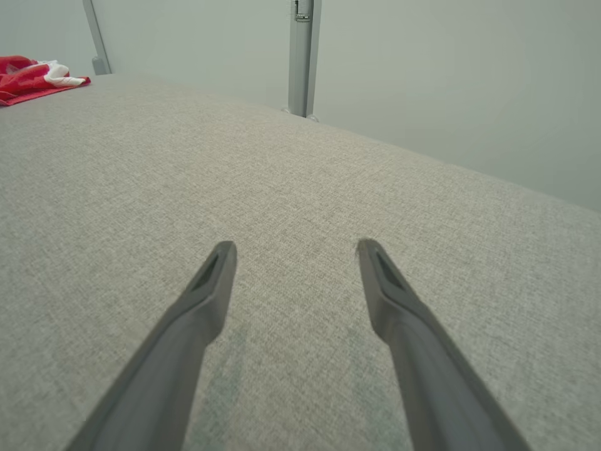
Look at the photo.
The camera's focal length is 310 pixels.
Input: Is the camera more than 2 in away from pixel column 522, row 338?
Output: Yep
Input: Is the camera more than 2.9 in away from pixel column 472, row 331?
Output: Yep
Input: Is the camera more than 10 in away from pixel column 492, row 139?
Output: Yep
